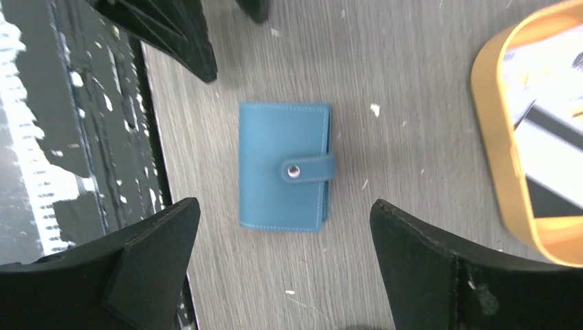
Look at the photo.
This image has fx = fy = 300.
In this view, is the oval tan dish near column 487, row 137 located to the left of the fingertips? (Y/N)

N

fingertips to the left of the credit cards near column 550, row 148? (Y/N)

Y

